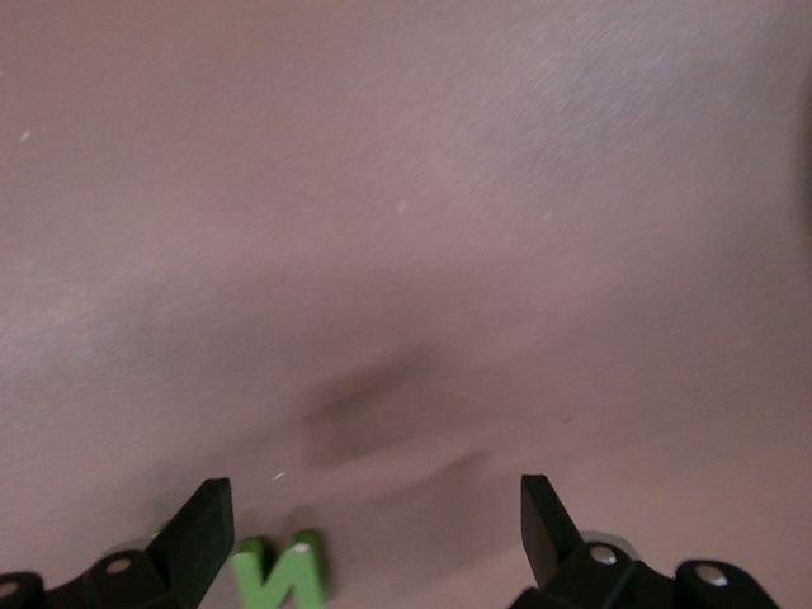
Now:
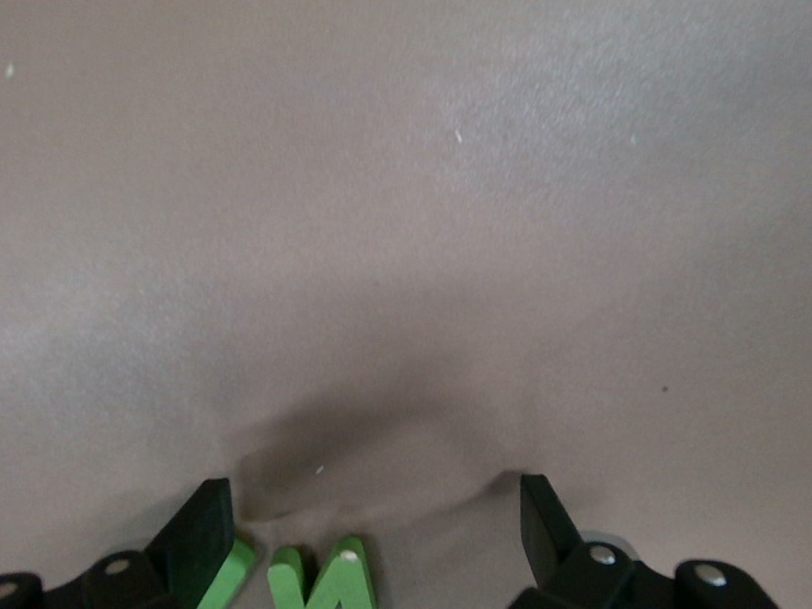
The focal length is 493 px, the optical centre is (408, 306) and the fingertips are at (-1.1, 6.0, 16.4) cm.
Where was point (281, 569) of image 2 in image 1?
[244, 556]
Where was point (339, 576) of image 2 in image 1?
[293, 564]
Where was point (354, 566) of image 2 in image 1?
[307, 556]
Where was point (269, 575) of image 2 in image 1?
[233, 562]
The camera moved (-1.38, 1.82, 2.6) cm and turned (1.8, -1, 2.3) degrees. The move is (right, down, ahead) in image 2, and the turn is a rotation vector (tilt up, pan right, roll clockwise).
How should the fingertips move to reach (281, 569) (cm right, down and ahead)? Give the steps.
In image 1: (244, 556)
Lens distortion: small
Corrected for the turn = (244, 556) rotated by (-1.8, 1, -2.3) degrees = (261, 581)
Parallax in x = 261 - 281 = -20 px
Pixels from centre = 261 - 408 = -147 px
Depth = (focal length · move right - pixels from centre · move ahead) / parallax = (493 · (-1.38) - (-147) · 2.6) / (-20) = (-680.34 - (-382.2)) / (-20) = -298.14 / (-20) = 14.9 cm
Right of the camera = (x - centre x) · depth / focal length = (281 - 408) · 14.9 / 493 = -3.8 cm
Down from the camera = (y - centre y) · depth / focal length = (569 - 306) · 14.9 / 493 = 7.9 cm
Offset = (right, down, depth) - fingertips = (-3.8, 7.9, 14.9) - (-1.1, 6.0, 16.4) = (-2.7, 1.9, -1.5) cm
Is that point where the fingertips would close? no
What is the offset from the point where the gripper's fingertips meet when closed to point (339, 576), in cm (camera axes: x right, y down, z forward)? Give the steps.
In image 1: (293, 564)
Lens distortion: small
Corrected for the turn = (293, 564) rotated by (-1.8, 1, -2.3) degrees = (311, 587)
Parallax in x = 311 - 339 = -28 px
Pixels from centre = 311 - 408 = -97 px
Depth = (focal length · move right - pixels from centre · move ahead) / parallax = (493 · (-1.38) - (-97) · 2.6) / (-28) = (-680.34 - (-252.2)) / (-28) = -428.14 / (-28) = 15.3 cm
Right of the camera = (x - centre x) · depth / focal length = (339 - 408) · 15.3 / 493 = -2.1 cm
Down from the camera = (y - centre y) · depth / focal length = (576 - 306) · 15.3 / 493 = 8.4 cm
Offset = (right, down, depth) - fingertips = (-2.1, 8.4, 15.3) - (-1.1, 6.0, 16.4) = (-1.0, 2.4, -1.1) cm
Is that point where the fingertips would close? no
